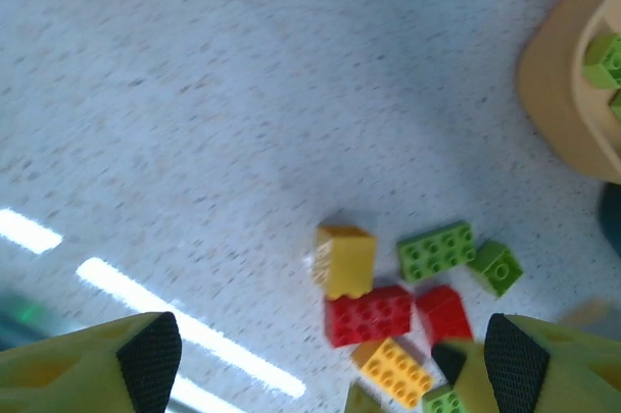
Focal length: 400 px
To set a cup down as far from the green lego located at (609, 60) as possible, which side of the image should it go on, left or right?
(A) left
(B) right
A
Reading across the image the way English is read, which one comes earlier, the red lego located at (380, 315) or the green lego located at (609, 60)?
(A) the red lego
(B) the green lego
A
